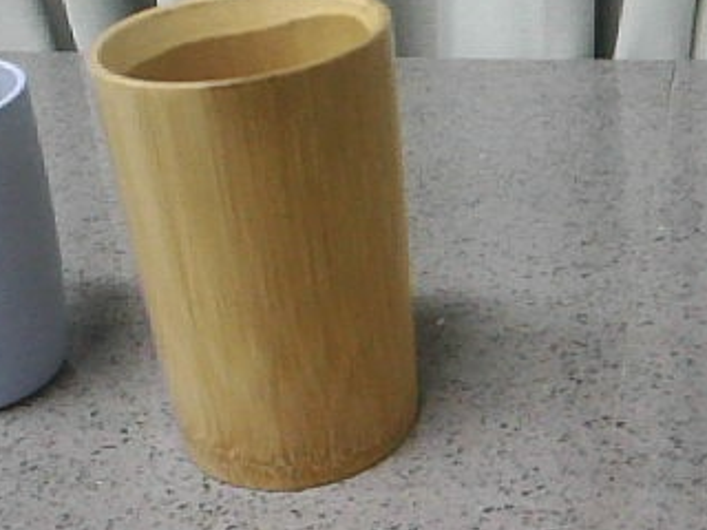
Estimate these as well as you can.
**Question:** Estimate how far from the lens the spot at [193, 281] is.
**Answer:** ~28.6 centimeters.

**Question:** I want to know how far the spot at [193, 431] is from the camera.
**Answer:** ~32.4 centimeters.

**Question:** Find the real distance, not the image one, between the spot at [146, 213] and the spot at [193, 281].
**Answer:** ~2.1 centimeters.

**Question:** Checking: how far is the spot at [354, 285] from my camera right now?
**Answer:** ~29.5 centimeters.

